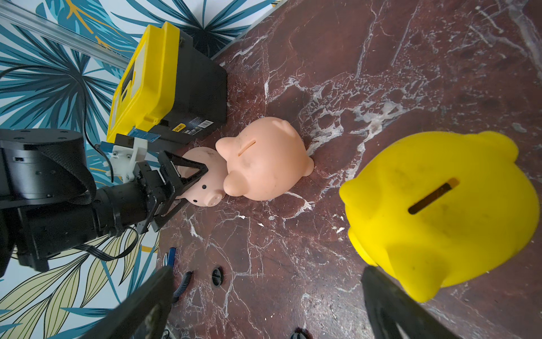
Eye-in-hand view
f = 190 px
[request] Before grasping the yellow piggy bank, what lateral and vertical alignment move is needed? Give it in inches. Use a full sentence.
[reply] To aim the arm at the yellow piggy bank, jog it 4.1 inches right and 0.7 inches up.
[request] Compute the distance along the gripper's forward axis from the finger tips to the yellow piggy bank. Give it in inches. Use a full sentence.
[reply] Measured along the approach axis, the fingertips are short of the yellow piggy bank by 1.2 inches.
